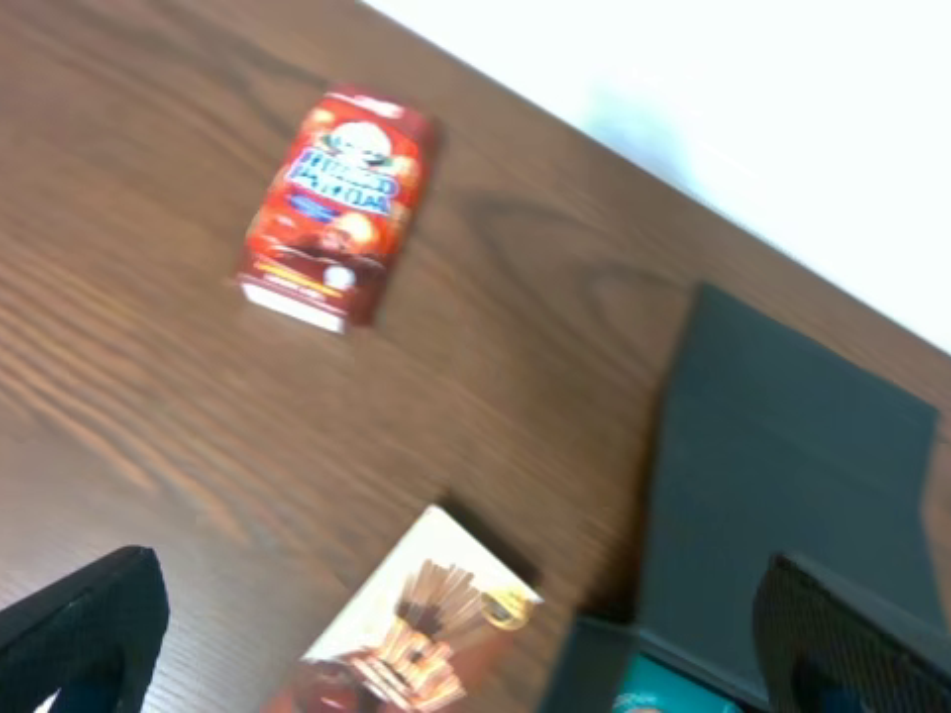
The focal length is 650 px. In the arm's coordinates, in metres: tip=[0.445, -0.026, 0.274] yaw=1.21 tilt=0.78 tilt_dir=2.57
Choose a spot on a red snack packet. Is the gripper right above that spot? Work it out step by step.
Red snack packet: at (333, 216)
Where the gripper would land: (346, 561)
Gap right in the picture ≈ -0.021 m
Gap up in the picture ≈ 0.188 m
Picture right, in the arm's axes = (cos(yaw), sin(yaw)) = (cos(1.21), sin(1.21)) = (0.353, 0.936)
Picture up, in the arm's axes = (-sin(yaw), cos(yaw)) = (-0.936, 0.353)
Move = gap right × picture right + gap up × picture up = -0.021 × (0.353, 0.936) + 0.188 × (-0.936, 0.353) = (-0.183, 0.047) m
New position = tip + move = (0.445, -0.026) + (-0.183, 0.047) = (0.262, 0.021) m
Length of the move = √((-0.183)² + 0.047²) = 0.189 m
Lined up (within 0.02 m)? 0.189 ≥ 0.02, so no
